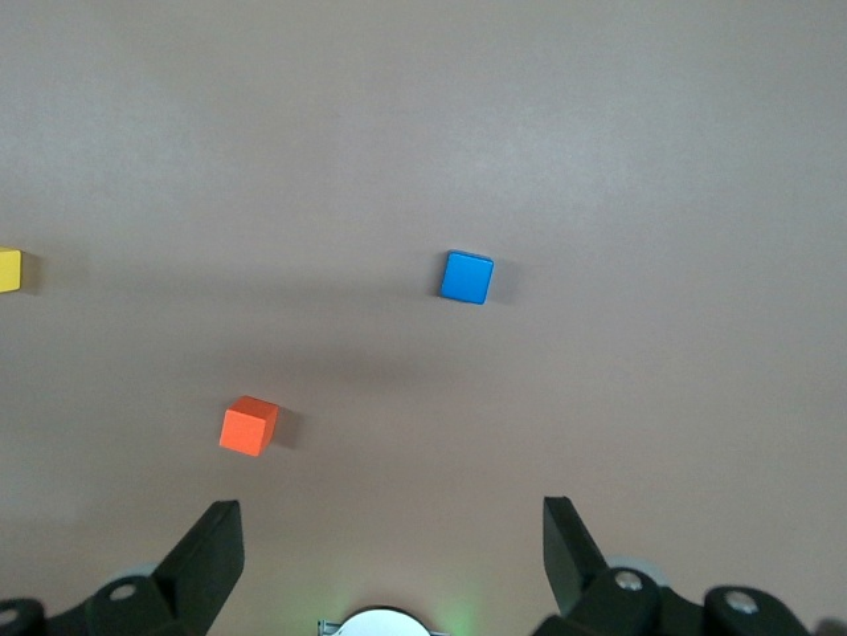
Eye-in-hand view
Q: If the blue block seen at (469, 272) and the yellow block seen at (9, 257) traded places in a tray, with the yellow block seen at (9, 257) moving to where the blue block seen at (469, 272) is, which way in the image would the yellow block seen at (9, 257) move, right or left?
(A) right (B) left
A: (A) right
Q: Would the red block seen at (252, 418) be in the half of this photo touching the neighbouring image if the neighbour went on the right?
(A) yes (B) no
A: (B) no
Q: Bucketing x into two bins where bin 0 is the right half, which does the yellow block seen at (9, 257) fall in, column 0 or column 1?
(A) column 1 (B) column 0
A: (A) column 1
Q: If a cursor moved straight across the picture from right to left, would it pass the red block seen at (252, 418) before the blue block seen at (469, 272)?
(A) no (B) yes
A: (A) no
